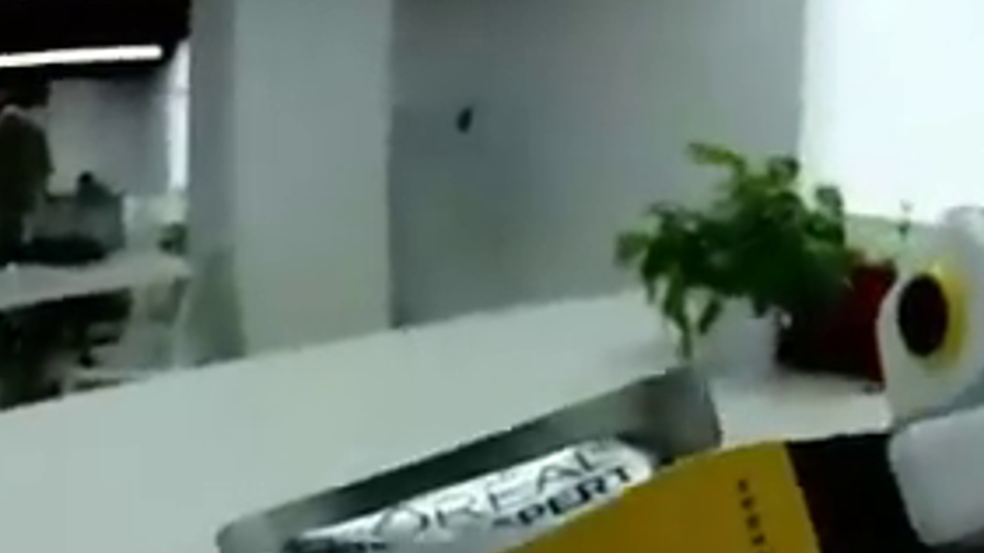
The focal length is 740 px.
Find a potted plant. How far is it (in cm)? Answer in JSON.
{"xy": [765, 253], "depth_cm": 105.6}
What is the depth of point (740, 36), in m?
2.58
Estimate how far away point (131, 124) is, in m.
4.85
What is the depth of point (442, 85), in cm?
363.3
